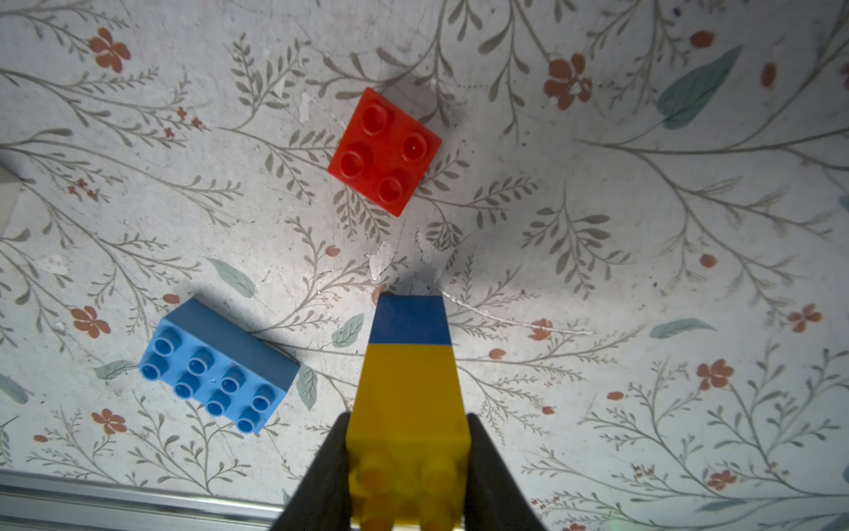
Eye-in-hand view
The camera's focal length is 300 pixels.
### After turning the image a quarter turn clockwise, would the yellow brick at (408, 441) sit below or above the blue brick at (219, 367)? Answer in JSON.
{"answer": "below"}

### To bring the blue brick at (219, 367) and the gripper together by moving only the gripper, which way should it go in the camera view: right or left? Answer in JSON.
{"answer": "left"}

